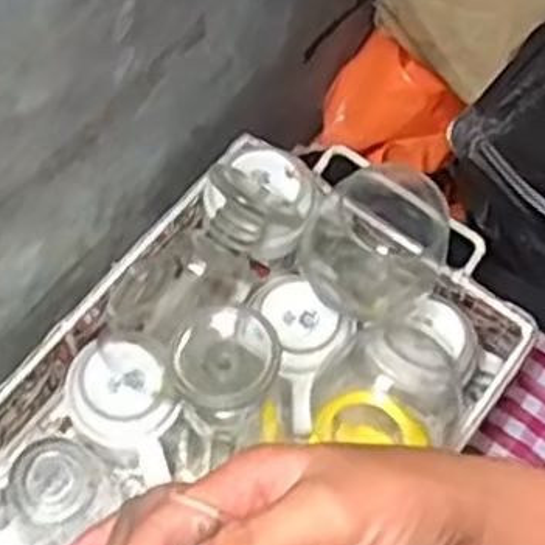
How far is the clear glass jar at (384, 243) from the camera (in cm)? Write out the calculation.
Opposite edges: (377, 165), (376, 321)
Physical size ≈ 10.8 cm
Apparent size = sqrt((377 - 376)^2 + (321 - 165)^2) = 156 px
Focal length ≈ 970 px
Depth = focal length * physical size / apparent size = 970 * 10.8 / 156 = 67.2 cm
